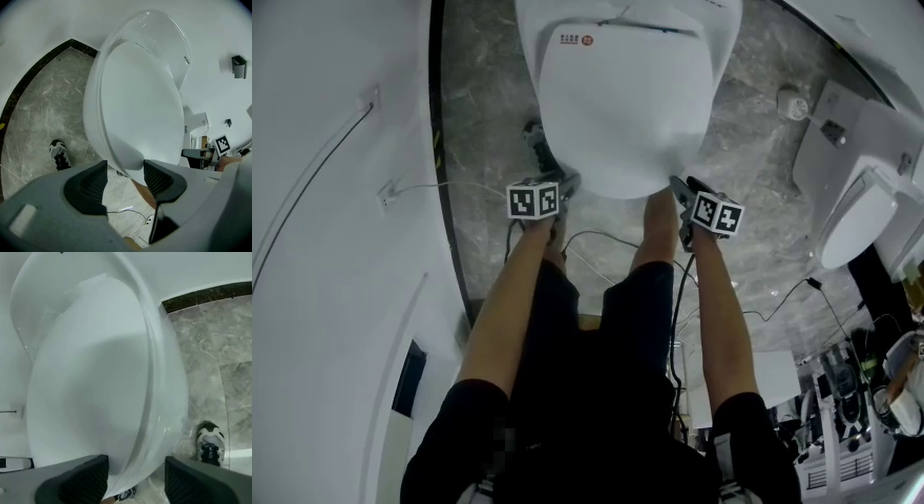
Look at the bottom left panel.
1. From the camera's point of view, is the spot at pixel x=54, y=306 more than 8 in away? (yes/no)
yes
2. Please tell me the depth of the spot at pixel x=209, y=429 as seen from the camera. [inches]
14.4
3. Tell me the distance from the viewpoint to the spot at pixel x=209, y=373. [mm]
467
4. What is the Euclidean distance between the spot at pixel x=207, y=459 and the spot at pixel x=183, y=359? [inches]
17.1
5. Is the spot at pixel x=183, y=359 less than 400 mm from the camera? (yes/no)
no
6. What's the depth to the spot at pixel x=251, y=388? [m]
0.350
